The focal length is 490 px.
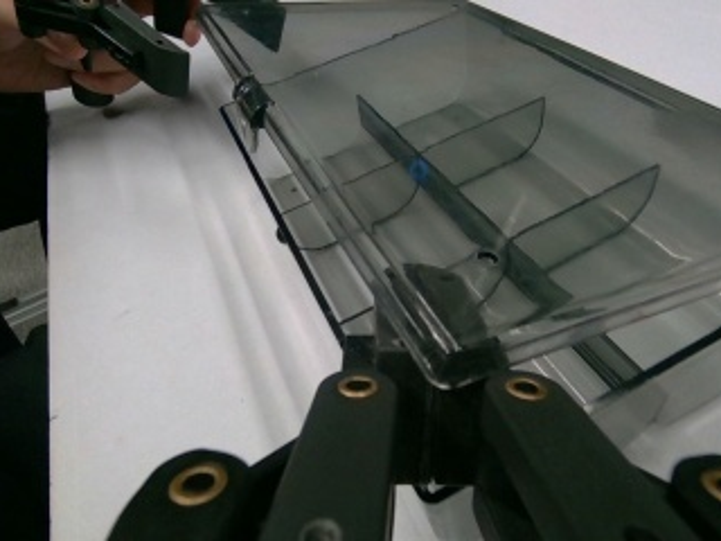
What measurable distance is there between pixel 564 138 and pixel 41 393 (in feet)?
0.983

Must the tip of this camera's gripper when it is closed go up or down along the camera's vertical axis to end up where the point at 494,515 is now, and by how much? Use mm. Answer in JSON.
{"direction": "down", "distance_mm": 29}

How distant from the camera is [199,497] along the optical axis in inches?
2.09

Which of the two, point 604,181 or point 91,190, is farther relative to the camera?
point 91,190

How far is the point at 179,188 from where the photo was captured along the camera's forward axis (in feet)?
0.845

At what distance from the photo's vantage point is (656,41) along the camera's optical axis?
0.261 m

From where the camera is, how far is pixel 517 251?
0.502 feet

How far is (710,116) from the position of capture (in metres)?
0.140

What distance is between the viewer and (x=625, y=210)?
169mm

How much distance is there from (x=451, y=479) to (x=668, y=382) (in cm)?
4.8

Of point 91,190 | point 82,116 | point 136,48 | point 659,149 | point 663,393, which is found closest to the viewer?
point 663,393

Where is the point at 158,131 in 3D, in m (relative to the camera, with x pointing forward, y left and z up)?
(0.305, 0.126, 0.086)

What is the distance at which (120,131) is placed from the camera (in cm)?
31.7

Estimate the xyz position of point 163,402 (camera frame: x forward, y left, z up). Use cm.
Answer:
(16.9, 6.8, -4.6)

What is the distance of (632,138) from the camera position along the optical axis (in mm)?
168

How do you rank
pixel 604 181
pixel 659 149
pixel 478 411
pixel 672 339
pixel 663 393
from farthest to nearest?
1. pixel 604 181
2. pixel 659 149
3. pixel 672 339
4. pixel 663 393
5. pixel 478 411

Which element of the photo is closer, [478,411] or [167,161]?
[478,411]

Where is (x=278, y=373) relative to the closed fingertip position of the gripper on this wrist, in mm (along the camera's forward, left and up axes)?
(56, 38, -29)

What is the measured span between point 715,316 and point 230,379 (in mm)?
152

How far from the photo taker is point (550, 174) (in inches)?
8.01

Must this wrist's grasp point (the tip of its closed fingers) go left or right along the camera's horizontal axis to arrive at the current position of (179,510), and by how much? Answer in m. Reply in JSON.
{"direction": "left", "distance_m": 0.028}

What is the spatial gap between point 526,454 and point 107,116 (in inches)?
14.39

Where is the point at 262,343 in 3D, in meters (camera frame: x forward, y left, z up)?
(0.178, 0.035, -0.027)

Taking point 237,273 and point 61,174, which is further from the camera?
point 61,174

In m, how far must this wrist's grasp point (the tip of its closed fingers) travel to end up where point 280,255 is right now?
0.105

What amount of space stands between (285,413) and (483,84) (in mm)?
175

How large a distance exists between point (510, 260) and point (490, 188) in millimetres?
60
